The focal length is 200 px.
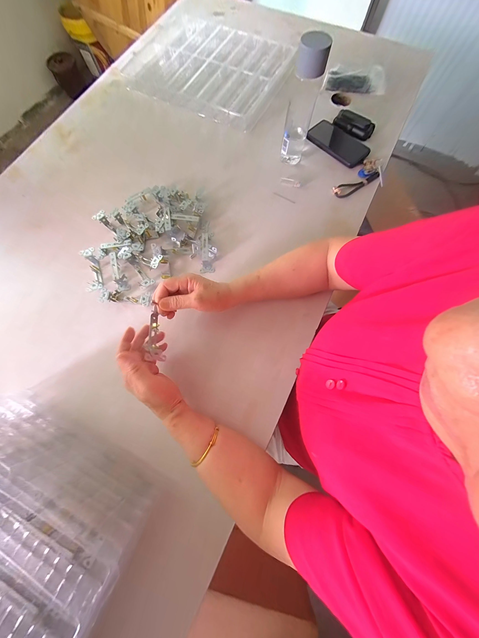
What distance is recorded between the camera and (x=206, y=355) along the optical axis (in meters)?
0.415

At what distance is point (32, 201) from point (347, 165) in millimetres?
825

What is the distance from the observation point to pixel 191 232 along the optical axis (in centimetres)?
48.5

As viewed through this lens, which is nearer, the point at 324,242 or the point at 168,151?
the point at 324,242

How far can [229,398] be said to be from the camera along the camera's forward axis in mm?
398

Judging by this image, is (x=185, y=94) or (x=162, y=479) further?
(x=185, y=94)

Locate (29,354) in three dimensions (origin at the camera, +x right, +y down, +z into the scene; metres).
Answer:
(-0.441, 0.074, 0.427)

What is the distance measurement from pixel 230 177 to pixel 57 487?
67.7 centimetres

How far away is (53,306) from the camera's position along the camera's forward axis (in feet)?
1.474

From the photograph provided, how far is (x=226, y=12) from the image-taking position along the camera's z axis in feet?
2.439

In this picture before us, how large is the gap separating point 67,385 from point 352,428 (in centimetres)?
49.6

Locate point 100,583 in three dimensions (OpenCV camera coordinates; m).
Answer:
(-0.140, 0.266, 0.205)

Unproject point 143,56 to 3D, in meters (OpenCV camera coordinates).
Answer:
(-0.311, -0.846, 0.654)

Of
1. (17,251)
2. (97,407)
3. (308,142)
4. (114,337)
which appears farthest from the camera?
(308,142)

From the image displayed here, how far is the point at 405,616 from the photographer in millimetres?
148

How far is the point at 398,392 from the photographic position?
19.9cm

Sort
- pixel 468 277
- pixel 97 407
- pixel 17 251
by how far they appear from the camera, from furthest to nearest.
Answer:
pixel 17 251 → pixel 97 407 → pixel 468 277

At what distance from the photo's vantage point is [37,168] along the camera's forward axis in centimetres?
53.8

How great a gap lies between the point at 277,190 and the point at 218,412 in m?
0.540

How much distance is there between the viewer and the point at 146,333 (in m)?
0.367

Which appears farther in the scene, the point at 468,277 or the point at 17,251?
the point at 17,251

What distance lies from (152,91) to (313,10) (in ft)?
5.589

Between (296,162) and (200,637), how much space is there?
122.6 centimetres
